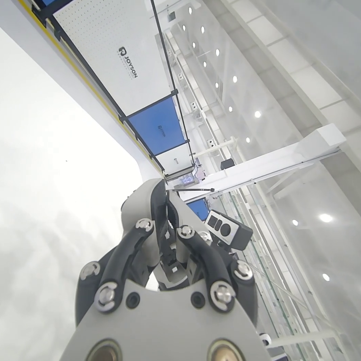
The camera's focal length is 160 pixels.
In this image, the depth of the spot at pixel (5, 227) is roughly 0.155 meters.
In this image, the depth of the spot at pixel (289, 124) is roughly 3.984 meters.
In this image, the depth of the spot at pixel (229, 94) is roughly 5.475 meters.
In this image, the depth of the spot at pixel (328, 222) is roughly 3.603 meters.
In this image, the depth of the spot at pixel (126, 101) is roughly 2.262 meters.
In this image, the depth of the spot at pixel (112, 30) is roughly 1.532 meters.
